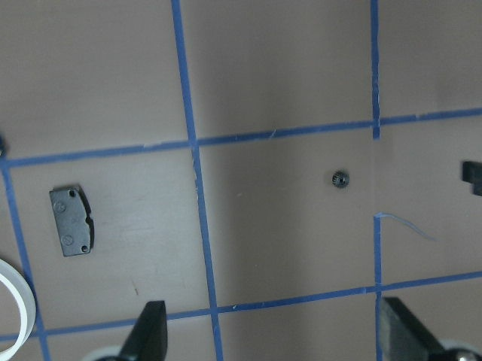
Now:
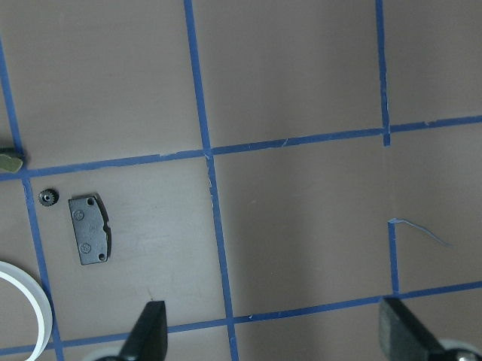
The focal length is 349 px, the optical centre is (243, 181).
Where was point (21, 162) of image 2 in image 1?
[1, 151]
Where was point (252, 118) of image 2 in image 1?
[239, 109]
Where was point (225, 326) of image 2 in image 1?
[209, 316]
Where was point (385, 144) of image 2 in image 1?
[375, 137]
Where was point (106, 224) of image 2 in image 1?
[89, 216]
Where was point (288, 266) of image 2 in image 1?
[273, 258]
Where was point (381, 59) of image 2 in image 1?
[373, 50]
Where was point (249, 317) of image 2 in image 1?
[233, 307]
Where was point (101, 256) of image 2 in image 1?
[84, 247]
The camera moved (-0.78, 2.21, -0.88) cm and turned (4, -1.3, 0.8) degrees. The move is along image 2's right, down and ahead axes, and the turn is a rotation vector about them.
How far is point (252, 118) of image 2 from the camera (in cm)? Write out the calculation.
Match in image 1: (239, 109)
Lens distortion: small
Without the rotation = (239, 109) rotated by (-4, 1.3, -0.8) degrees = (246, 134)
Shift in y = 134 − 118 = 16 px
Pixels from centre = 134 − 181 = -47 px
Depth = (focal length × move down − pixels from centre × move ahead) ÷ shift = (349 × 2.21 − (-47) × (-0.88)) ÷ 16 = (771.29 − 41.36) ÷ 16 = 729.93 ÷ 16 = 45.6 cm
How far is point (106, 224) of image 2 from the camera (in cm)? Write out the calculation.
Match in image 1: (89, 216)
Lens distortion: small
Without the rotation = (89, 216) rotated by (-4, 1.3, -0.8) degrees = (98, 242)
Shift in y = 242 − 224 = 18 px
Pixels from centre = 242 − 181 = 61 px
Depth = (focal length × move down − pixels from centre × move ahead) ÷ shift = (349 × 2.21 − 61 × (-0.88)) ÷ 18 = (771.29 − (-53.68)) ÷ 18 = 824.97 ÷ 18 = 45.8 cm
